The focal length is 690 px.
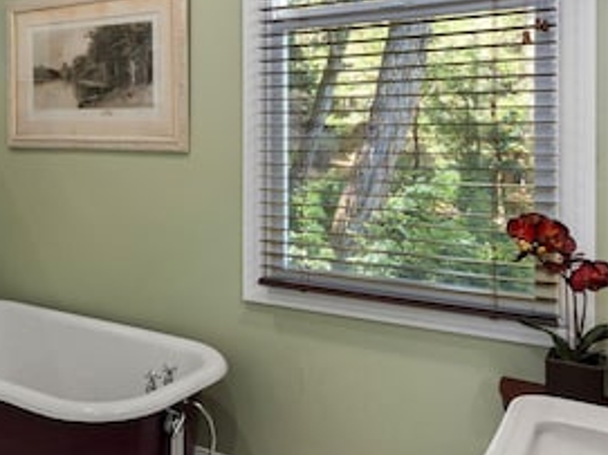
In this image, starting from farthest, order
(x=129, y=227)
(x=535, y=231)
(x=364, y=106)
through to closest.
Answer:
(x=129, y=227) → (x=364, y=106) → (x=535, y=231)

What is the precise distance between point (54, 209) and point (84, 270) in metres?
0.30

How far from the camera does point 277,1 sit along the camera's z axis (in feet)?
7.52

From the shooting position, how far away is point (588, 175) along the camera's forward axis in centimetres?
197

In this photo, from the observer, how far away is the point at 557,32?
1.96 metres

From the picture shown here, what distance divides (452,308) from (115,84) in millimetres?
1467

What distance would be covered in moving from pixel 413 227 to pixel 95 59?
140cm

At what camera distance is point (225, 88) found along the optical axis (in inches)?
94.2

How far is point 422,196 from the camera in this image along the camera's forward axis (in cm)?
217

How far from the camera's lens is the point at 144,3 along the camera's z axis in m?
2.48

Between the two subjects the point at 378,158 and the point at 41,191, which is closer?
the point at 378,158

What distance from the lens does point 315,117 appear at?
89.9 inches

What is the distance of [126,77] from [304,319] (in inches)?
44.5

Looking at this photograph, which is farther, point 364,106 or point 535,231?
point 364,106

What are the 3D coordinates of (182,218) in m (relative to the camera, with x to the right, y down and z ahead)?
(-0.46, -0.04, 2.53)

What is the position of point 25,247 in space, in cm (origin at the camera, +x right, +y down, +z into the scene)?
(-124, 9, 290)

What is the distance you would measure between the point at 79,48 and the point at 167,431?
1.55 metres

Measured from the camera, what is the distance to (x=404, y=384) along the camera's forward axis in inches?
88.4

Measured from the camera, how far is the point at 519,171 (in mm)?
2059

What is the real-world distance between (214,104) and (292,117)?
30cm

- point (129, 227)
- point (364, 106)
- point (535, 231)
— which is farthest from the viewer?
point (129, 227)

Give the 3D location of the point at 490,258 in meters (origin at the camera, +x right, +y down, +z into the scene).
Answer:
(0.51, 0.08, 2.12)

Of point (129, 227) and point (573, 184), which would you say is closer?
point (573, 184)
